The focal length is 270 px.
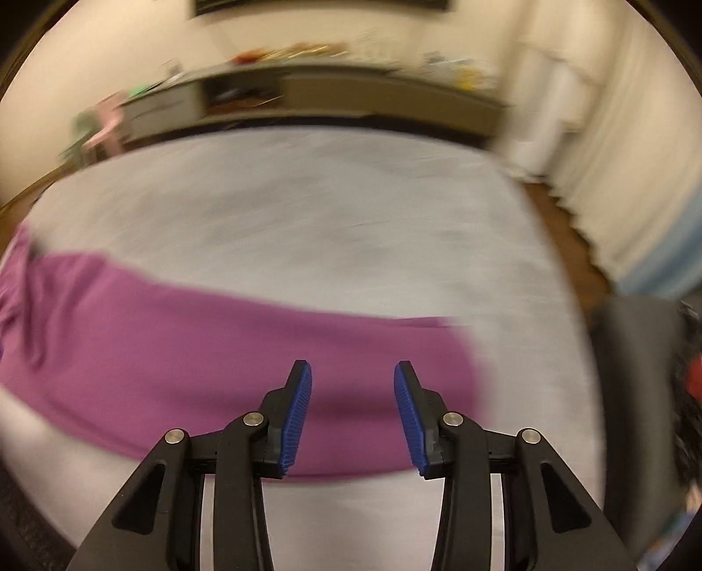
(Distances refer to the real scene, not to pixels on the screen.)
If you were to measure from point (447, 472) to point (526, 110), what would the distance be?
183.6cm

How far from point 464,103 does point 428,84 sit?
0.23m

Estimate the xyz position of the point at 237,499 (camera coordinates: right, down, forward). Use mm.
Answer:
(-26, 46, 47)

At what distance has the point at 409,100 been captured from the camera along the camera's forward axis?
120.8cm

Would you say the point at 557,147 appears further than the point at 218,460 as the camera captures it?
Yes

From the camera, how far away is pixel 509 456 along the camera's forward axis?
0.06 m

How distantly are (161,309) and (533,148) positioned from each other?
1823 mm

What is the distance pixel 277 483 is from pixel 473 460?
140mm

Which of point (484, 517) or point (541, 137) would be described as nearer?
point (484, 517)

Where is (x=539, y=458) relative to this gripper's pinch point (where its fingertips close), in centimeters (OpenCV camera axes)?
(5.4, 0.9, -7.4)

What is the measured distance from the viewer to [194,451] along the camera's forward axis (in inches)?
2.55

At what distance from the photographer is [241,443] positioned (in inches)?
2.56

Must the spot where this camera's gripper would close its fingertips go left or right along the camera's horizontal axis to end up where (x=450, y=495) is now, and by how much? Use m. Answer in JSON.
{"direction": "right", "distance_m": 0.023}

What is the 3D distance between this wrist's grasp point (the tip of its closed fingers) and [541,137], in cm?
176.4

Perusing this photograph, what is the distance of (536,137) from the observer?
1098mm

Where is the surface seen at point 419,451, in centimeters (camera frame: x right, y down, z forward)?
(2.1, 4.5, 7.1)

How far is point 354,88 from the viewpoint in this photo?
3.878 feet

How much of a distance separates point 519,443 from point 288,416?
0.245 ft

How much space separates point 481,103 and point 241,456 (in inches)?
69.40

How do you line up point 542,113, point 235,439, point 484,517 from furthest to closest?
point 542,113, point 235,439, point 484,517

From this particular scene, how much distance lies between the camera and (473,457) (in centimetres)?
6.0

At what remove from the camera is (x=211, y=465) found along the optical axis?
0.06m

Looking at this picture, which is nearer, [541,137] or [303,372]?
[303,372]

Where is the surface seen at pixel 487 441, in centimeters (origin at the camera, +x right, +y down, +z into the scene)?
(4.4, 4.5, 7.1)

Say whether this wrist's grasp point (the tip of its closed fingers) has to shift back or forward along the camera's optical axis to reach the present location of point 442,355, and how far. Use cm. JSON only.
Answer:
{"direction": "forward", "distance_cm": 7.4}

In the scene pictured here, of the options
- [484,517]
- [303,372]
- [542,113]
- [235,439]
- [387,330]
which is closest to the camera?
[484,517]

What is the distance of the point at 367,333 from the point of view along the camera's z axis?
0.692 feet
